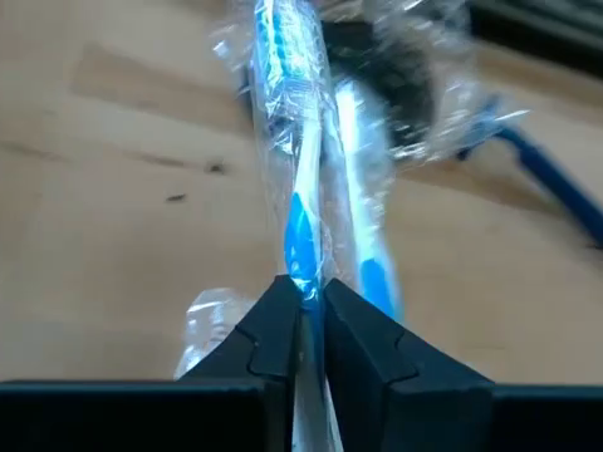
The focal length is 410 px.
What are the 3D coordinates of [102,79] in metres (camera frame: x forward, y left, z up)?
(0.162, 0.082, 0.061)

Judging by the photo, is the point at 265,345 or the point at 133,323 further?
the point at 133,323

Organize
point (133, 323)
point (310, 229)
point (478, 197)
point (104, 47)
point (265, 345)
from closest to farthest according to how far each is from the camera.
point (265, 345) → point (310, 229) → point (133, 323) → point (104, 47) → point (478, 197)

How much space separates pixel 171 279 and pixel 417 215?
115 millimetres

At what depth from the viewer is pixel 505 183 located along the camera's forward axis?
0.217 m

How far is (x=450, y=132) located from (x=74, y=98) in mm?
168

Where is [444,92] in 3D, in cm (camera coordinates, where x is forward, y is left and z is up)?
(20.7, -7.0, 6.6)

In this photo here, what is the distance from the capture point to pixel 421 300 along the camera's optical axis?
0.605ft

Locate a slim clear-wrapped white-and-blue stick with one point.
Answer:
(289,139)

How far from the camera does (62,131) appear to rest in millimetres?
151

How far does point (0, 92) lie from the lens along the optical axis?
0.147m

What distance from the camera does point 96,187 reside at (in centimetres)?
15.0

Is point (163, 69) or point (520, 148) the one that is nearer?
point (163, 69)

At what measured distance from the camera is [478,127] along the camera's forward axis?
206mm

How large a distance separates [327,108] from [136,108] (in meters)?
0.088

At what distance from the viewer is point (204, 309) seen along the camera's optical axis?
0.152m

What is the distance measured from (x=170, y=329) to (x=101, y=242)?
0.136 ft

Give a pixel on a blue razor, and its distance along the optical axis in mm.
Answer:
(578,202), 215 mm

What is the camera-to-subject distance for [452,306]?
0.189 metres
